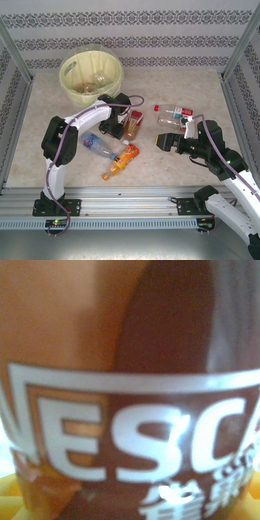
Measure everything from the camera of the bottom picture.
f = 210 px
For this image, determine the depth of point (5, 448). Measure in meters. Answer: 0.161 m or so.
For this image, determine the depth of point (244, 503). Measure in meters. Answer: 0.056 m or so.
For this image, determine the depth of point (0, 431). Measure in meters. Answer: 0.154 m or so.
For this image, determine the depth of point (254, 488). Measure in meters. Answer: 0.067 m or so.
